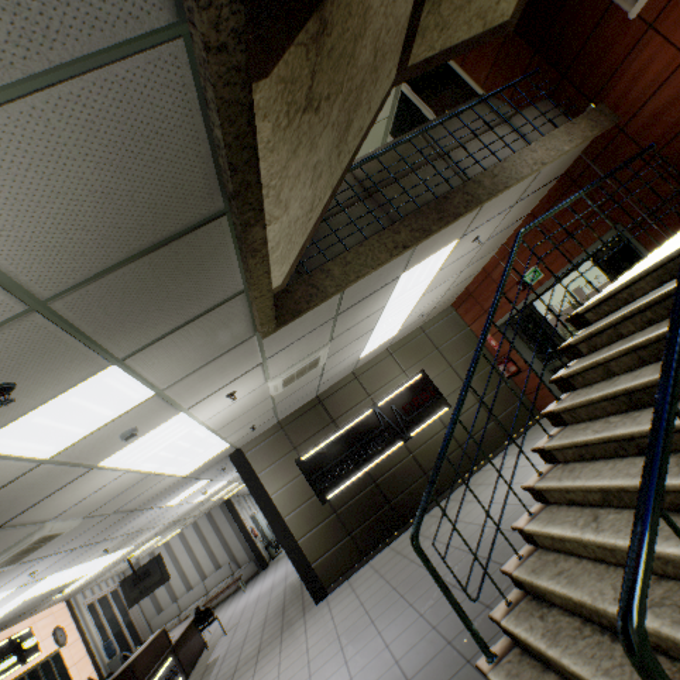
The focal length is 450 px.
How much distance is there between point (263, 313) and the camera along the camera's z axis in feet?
11.8

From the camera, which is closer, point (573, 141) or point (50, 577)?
point (573, 141)

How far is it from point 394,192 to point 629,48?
117 inches

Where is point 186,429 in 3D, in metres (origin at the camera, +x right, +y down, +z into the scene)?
(-1.89, 1.08, 5.63)

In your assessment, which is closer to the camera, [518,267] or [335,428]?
[518,267]

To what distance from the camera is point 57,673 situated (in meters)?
11.5

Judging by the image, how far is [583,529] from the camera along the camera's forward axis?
9.94 ft

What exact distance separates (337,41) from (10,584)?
343 inches

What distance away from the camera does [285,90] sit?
2237mm

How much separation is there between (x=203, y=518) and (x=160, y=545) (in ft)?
6.35

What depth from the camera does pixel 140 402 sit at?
3.91 meters

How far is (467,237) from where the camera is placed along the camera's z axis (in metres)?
6.12

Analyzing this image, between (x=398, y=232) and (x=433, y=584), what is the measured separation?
4.49 meters

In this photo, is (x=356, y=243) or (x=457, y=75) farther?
(x=457, y=75)

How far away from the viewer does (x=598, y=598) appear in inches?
104

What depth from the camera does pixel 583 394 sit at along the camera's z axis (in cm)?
375

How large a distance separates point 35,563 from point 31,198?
745 centimetres

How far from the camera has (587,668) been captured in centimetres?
253

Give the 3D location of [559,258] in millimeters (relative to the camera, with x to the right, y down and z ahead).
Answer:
(3594, -1357, 7387)

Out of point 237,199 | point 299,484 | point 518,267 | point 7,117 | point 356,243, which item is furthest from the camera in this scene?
point 299,484

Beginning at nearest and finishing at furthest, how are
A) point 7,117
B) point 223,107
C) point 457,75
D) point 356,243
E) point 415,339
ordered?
point 7,117
point 223,107
point 356,243
point 457,75
point 415,339

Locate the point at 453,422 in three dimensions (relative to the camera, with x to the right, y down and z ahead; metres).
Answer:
(0.98, 0.69, 3.96)

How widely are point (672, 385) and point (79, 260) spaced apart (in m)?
2.34
